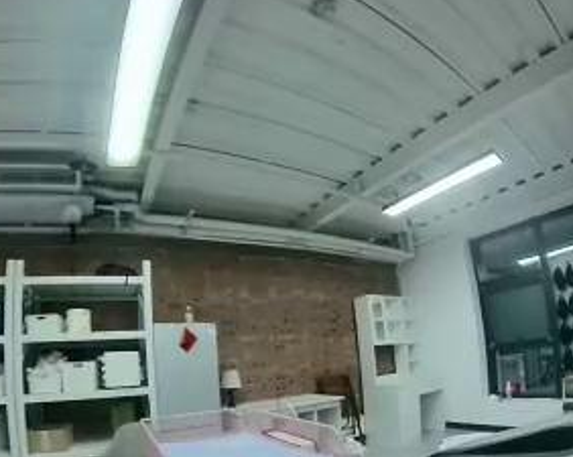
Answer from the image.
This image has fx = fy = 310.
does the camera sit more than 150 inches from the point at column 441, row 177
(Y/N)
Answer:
N
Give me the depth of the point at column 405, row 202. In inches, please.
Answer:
119.7 inches
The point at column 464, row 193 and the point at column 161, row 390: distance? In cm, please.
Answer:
400.0 centimeters
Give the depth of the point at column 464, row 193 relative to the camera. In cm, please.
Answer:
380.2 centimeters
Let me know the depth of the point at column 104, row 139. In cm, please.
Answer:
219.5 centimeters
